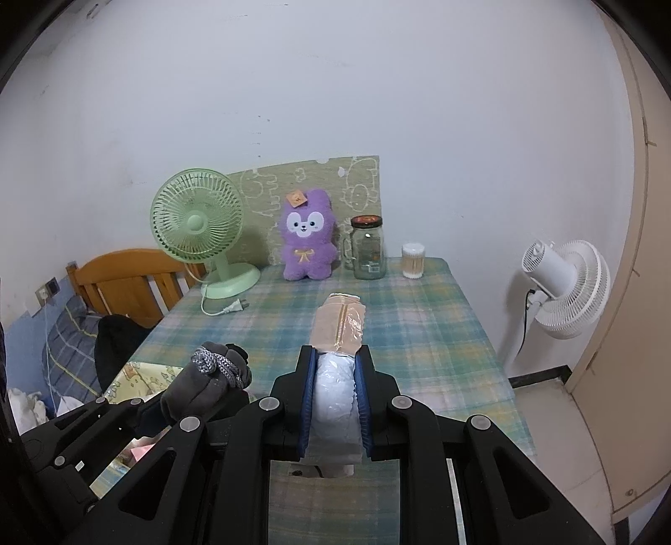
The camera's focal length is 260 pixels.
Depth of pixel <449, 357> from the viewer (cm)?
36.7 centimeters

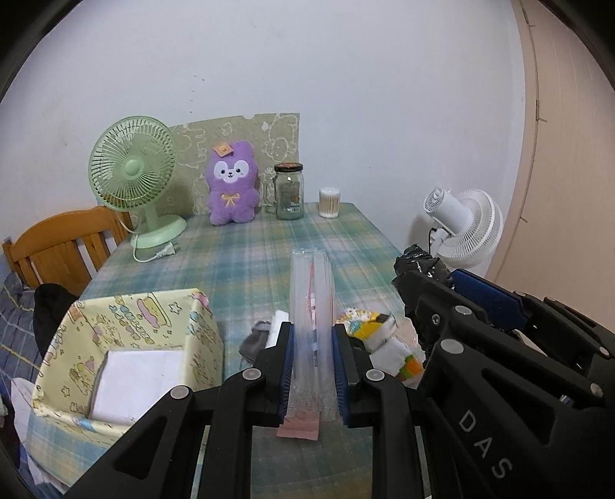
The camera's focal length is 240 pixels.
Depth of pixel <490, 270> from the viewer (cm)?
102.7 centimeters

